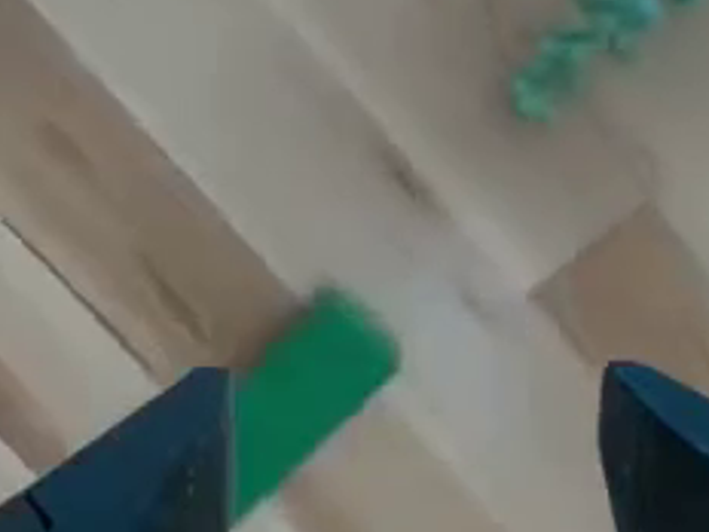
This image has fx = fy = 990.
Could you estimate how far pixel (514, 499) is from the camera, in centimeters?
Looks like 26.7 cm.
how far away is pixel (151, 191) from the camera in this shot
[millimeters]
Close to 247 mm.
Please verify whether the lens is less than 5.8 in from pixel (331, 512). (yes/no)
no
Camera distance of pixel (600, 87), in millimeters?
Looks like 235 mm.
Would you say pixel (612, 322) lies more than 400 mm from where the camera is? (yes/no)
no
